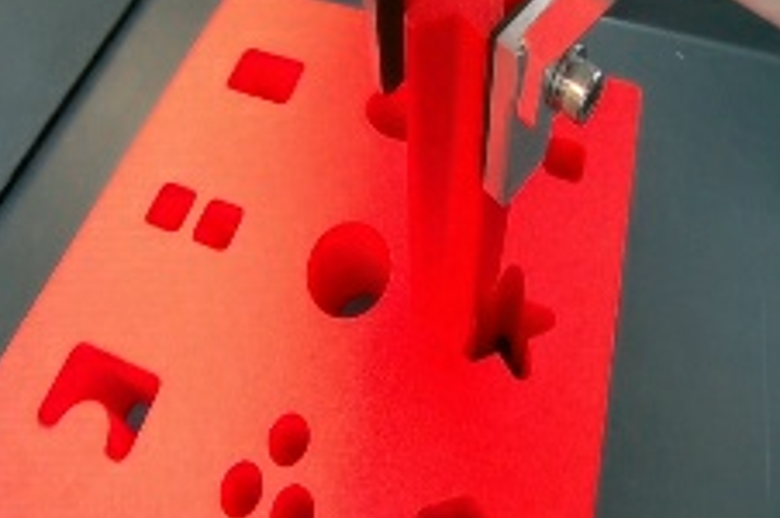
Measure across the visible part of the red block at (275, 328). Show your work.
Actual span ≈ 23.1 cm
Edges: (38, 301), (610, 368)
Span in the image = √((610 - 38)² + (368 - 301)²) = 576 px
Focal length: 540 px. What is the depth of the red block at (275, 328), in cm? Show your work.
Depth = focal length · actual span / span in the image = 540 · 23.1 / 576 = 21.7 cm
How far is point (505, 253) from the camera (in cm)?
22.5
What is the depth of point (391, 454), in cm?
19.0
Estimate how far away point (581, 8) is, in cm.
10.7
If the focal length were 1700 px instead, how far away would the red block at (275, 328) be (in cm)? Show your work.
Depth = focal length · actual span / span in the image = 1700 · 23.1 / 576 = 68.2 cm
